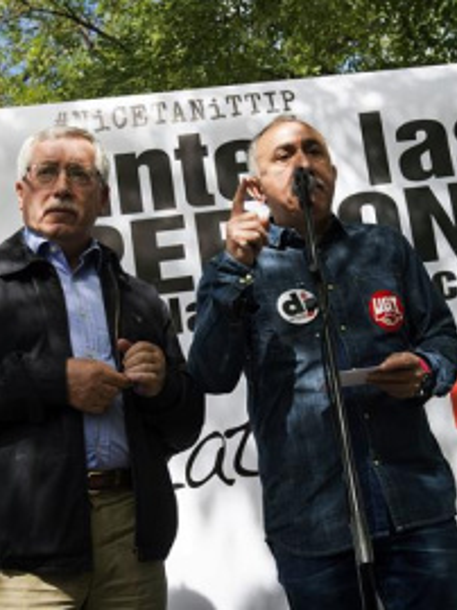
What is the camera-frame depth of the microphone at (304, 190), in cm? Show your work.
Edges: (303, 167), (303, 209)
Actual span across the line of sight ≈ 9.4 cm
Apparent span = 209 - 167 = 42 px
Focal length ≈ 1030 px
Distance = focal length × actual span / apparent span = 1030 × 9.4 / 42 = 230.5 cm
